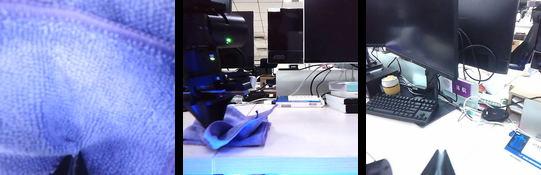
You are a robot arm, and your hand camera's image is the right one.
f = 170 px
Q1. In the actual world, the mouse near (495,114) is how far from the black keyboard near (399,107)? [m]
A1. 0.440

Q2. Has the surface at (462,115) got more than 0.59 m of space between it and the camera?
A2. Yes.

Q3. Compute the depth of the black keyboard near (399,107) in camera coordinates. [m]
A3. 0.781

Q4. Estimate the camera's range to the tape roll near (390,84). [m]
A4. 0.864

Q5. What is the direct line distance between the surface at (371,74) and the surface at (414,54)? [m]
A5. 0.395

